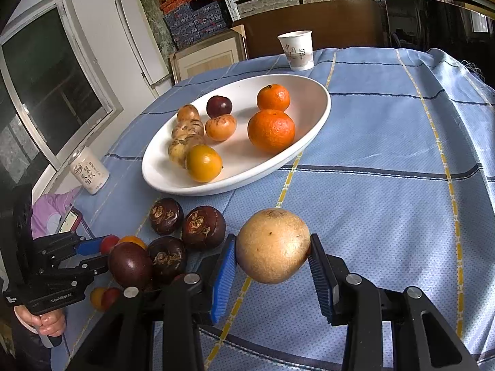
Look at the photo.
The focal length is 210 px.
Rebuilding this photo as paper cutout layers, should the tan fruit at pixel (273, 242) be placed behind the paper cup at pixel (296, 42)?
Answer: no
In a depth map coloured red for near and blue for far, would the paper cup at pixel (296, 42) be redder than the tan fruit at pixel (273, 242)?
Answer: no
